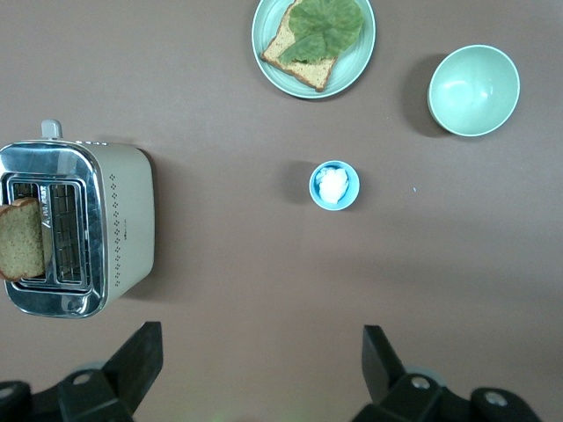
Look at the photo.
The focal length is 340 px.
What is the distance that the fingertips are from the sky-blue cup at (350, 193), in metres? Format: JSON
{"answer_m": 0.431}
